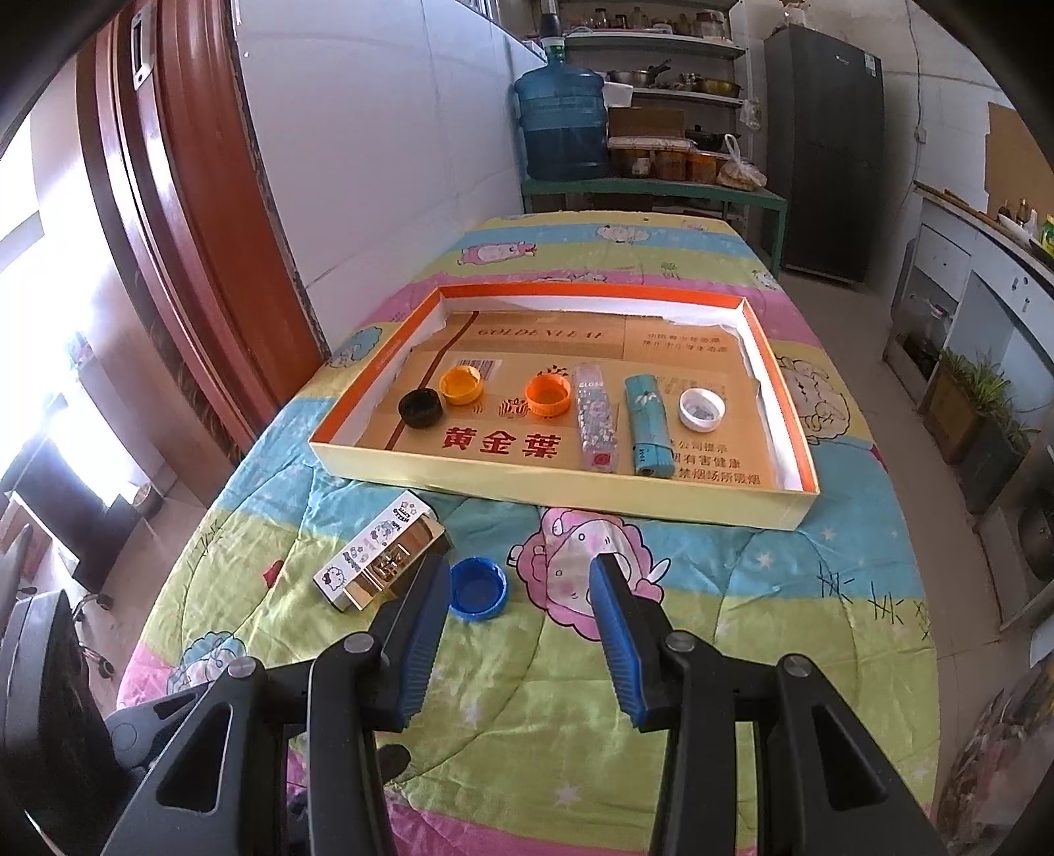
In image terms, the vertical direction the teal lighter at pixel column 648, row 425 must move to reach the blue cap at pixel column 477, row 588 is down.
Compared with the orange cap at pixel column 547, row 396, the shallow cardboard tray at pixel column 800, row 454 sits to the right in the photo.
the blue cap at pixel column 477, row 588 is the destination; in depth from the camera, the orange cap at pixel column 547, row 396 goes closer
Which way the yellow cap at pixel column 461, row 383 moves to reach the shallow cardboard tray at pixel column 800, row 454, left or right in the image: right.
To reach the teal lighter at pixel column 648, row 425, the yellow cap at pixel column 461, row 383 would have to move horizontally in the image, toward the right.
